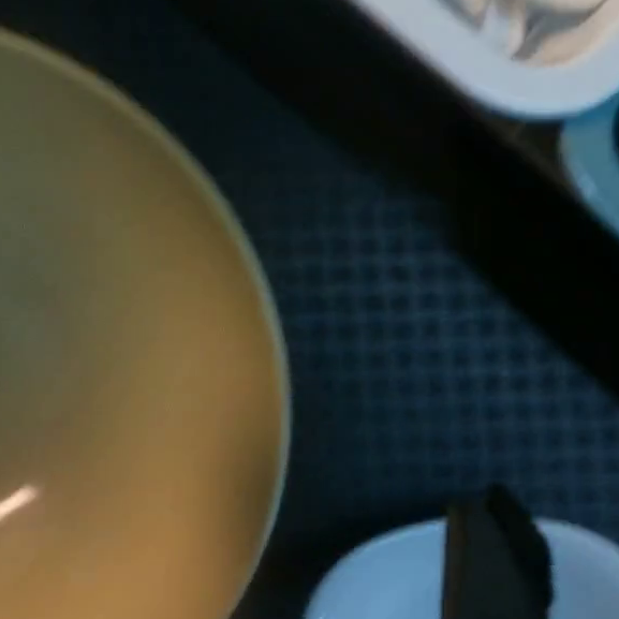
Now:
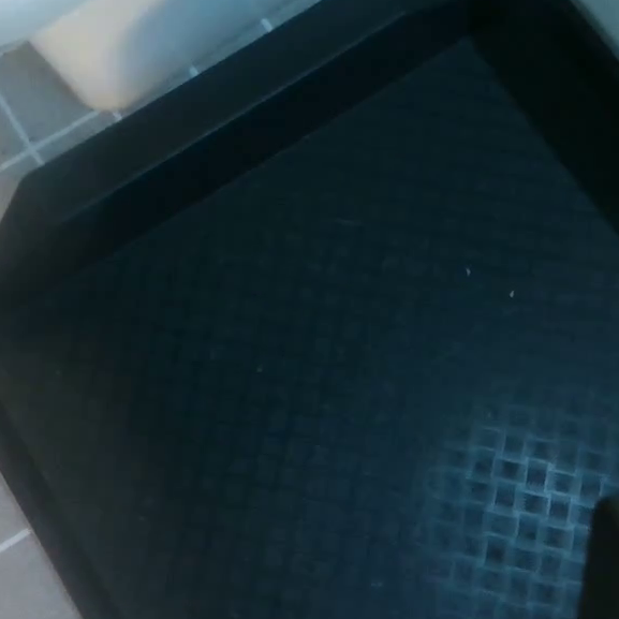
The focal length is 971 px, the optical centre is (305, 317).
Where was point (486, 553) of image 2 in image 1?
hidden
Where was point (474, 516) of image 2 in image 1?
hidden
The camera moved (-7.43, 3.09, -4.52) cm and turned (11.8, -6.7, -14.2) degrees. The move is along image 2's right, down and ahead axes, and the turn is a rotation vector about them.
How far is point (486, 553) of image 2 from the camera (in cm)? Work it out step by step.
Match in image 1: hidden, so can't triangulate
Depth by eye ≈ 38.7 cm
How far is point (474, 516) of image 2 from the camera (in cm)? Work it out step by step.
Match in image 1: hidden, so can't triangulate
Depth by eye ≈ 39.0 cm
